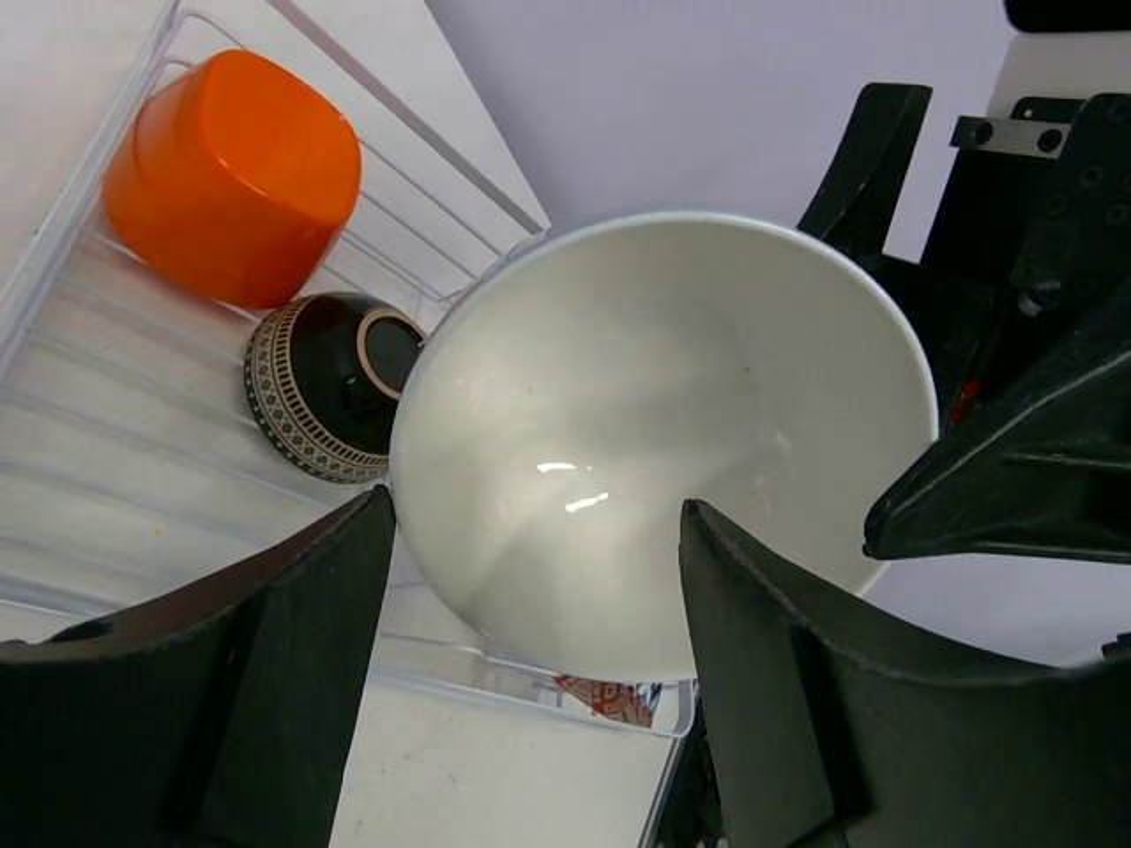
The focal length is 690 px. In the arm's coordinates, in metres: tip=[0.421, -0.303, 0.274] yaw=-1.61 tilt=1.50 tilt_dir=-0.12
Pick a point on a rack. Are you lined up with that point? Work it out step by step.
Rack: pixel (108, 442)
Going straight down, the gripper lands at: (456, 541)
Gap right in the image: about -0.033 m
Gap up in the image: about 0.103 m
Image right, in the arm's axes = (cos(yaw), sin(yaw)) = (cos(-1.61), sin(-1.61)) = (-0.039, -0.999)
Image up, in the arm's axes = (-sin(yaw), cos(yaw)) = (0.999, -0.039)
Move = gap right * image right + gap up * image up = -0.033 * (-0.039, -0.999) + 0.103 * (0.999, -0.039) = (0.104, 0.029) m
New position = tip + move = (0.421, -0.303) + (0.104, 0.029) = (0.525, -0.274) m
Distance to move = sqrt(0.104^2 + 0.029^2) = 0.108 m
Lined up (within 0.02 m)? 0.108 >= 0.02, so no
